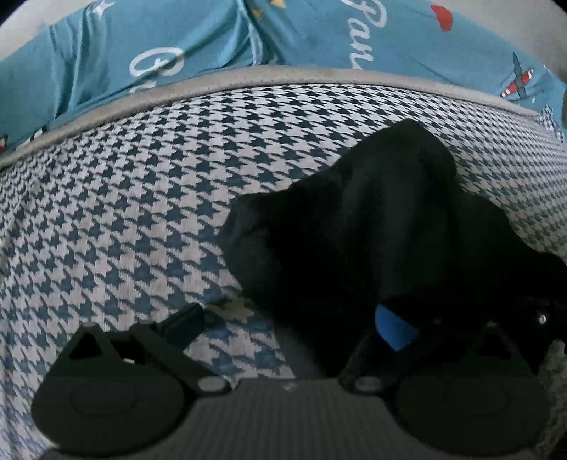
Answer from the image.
Quick one: depth of the spot at pixel (158, 168)?
A. 86.8 cm B. 20.4 cm C. 9.9 cm D. 42.1 cm
=> B
Quick one: depth of the spot at pixel (248, 134)?
A. 56.9 cm B. 23.1 cm C. 36.2 cm
=> B
Quick one: depth of the spot at pixel (313, 205)?
A. 6.7 cm B. 15.0 cm C. 4.5 cm D. 10.0 cm
=> B
Quick one: depth of the spot at pixel (199, 337)?
A. 14.3 cm B. 25.2 cm C. 8.1 cm
=> A
